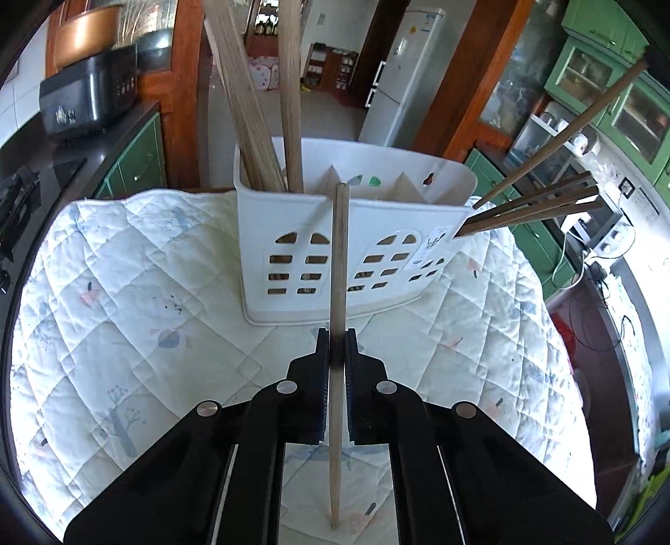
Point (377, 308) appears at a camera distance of 25 cm.
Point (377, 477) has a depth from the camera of 16 cm.
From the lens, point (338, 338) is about 11 cm away.
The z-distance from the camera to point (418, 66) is 127 cm.
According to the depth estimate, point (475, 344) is 27 cm from the camera.
